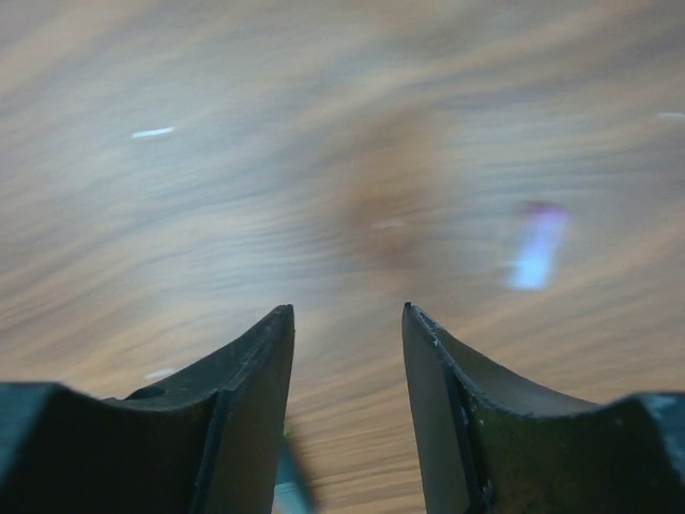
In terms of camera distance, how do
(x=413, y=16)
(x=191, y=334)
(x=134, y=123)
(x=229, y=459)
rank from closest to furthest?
(x=229, y=459) < (x=413, y=16) < (x=134, y=123) < (x=191, y=334)

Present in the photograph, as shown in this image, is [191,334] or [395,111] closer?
[395,111]

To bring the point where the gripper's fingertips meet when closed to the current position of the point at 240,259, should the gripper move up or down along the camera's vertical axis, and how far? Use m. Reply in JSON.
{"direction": "up", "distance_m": 0.020}

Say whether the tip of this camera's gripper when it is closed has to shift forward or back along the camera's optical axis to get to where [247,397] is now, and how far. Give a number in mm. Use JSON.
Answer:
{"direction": "back", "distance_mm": 70}

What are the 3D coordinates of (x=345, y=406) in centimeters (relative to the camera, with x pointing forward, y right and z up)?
(24.5, -0.3, -8.3)

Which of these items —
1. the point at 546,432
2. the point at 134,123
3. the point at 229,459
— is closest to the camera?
the point at 546,432

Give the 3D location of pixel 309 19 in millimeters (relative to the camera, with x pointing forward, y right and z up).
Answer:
(174, -17, 102)

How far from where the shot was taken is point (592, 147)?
0.182 metres

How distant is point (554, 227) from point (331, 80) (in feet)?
0.400

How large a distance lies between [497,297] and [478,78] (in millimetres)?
103

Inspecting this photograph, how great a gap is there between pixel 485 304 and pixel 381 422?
0.094 metres

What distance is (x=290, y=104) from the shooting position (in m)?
0.187

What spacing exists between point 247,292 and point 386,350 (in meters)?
0.081

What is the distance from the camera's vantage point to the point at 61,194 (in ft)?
0.699

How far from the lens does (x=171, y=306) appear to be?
0.231 meters

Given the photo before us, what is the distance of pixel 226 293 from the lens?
0.738 ft

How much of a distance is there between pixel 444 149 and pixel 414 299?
0.248ft

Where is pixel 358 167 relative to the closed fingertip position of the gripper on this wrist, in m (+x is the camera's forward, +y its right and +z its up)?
(0.045, 0.005, 0.062)

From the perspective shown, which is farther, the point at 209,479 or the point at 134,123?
the point at 134,123

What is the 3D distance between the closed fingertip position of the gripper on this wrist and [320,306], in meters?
0.075

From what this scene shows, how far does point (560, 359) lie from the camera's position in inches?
8.72

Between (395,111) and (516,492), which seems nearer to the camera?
(516,492)

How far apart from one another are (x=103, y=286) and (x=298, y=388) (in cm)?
12.2

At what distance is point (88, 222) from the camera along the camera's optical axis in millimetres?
217

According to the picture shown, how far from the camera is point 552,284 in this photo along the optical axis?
0.207 metres

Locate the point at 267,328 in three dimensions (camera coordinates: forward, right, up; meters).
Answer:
(0.116, -0.023, -0.018)

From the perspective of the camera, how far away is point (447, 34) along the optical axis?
17.2cm
